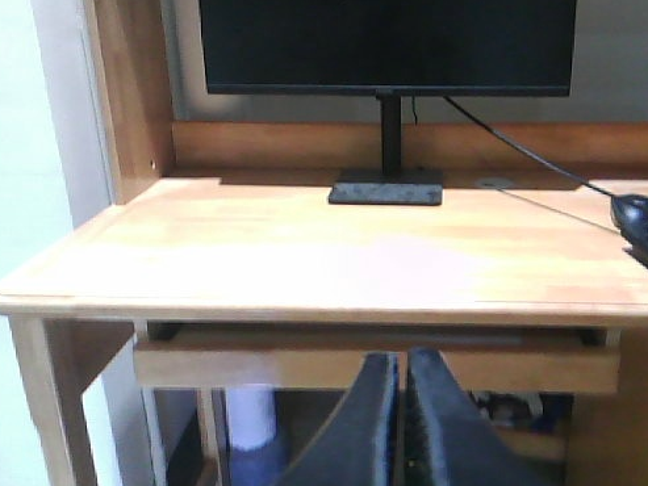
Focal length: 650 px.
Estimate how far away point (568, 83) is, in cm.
95.6
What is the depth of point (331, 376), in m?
0.71
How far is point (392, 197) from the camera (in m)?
0.98
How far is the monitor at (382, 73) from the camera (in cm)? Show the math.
Physical size ≈ 53.8 cm
Edge pixels: (204, 73), (572, 73)
Size in the image = 572 - 204 = 368 px
Distance = focal length * physical size / size in the image = 650 * 53.8 / 368 = 95.0 cm
